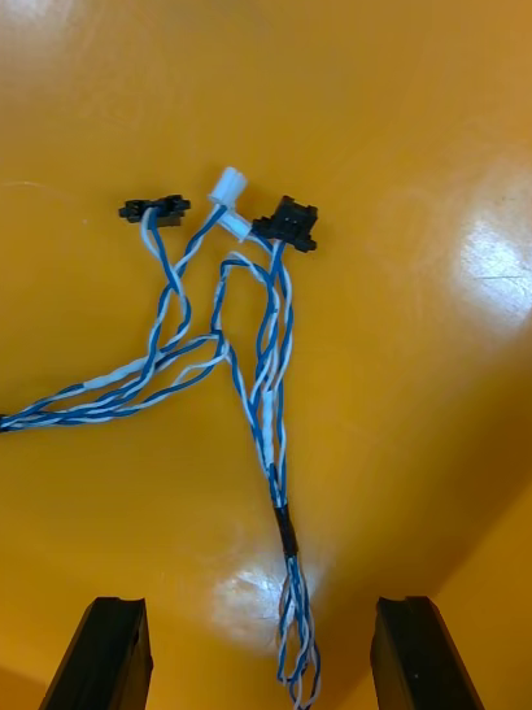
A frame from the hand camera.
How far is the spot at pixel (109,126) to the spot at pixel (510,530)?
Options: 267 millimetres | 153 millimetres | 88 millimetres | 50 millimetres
153 millimetres
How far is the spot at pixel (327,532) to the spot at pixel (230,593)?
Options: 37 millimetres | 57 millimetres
37 millimetres
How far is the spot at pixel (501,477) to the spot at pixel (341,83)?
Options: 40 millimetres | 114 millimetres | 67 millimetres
114 millimetres
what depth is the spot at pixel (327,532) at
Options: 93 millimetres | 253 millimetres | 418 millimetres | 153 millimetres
153 millimetres
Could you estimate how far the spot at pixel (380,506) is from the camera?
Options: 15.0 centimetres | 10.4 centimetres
15.0 centimetres
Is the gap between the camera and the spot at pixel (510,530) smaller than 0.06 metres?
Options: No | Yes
No
